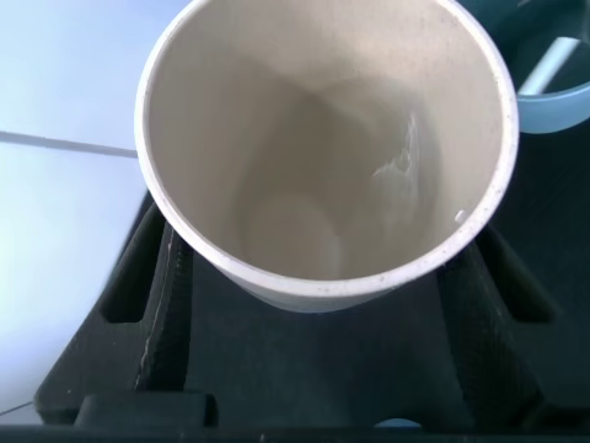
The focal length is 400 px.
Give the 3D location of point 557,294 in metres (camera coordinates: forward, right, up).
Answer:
(0.227, 0.145, -0.041)

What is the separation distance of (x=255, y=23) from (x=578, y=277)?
0.218m

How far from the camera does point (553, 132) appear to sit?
22.4cm

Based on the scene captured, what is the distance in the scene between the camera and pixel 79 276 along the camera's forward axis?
43.0 cm

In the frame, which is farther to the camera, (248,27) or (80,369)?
(248,27)

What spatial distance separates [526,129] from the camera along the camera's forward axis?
21.3 centimetres

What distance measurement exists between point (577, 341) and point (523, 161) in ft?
0.602

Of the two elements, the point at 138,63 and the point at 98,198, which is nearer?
the point at 138,63

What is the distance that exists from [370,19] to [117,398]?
0.105 m

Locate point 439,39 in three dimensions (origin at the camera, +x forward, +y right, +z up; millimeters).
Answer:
(98, 35, 44)

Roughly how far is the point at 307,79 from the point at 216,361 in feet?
1.023

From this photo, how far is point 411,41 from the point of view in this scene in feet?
0.342

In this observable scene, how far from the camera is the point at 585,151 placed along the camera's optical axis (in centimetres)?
22.0

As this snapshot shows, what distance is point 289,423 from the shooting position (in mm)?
332

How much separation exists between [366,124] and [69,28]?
0.253m

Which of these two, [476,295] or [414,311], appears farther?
[414,311]

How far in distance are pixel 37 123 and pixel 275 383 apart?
286mm

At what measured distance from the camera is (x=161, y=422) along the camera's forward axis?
2.53 inches

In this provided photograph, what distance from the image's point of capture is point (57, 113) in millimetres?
304

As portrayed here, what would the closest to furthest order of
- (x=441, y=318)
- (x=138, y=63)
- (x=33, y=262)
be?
(x=441, y=318)
(x=138, y=63)
(x=33, y=262)

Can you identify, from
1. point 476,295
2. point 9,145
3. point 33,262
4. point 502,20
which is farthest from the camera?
point 33,262

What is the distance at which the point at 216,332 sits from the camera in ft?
1.214

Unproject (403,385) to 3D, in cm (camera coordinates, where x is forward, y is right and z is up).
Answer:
(27.8, 7.5, -11.4)
